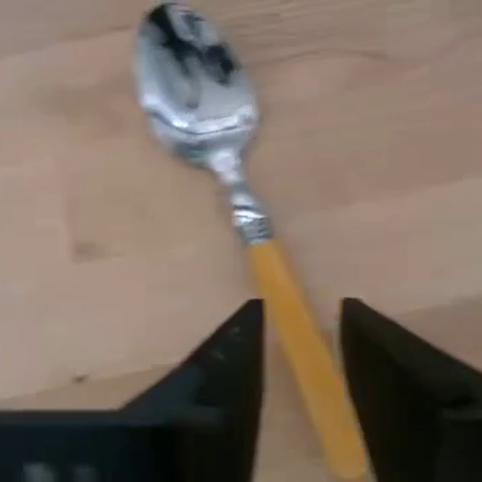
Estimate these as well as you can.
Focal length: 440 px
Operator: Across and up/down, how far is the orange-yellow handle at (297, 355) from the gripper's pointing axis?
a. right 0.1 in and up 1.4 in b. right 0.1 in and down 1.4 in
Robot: b
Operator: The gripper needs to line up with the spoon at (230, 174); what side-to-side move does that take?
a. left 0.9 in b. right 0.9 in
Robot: a
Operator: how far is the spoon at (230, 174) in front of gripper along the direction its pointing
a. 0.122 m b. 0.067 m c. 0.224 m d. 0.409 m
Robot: b
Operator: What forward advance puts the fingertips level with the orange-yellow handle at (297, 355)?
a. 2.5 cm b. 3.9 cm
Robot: b
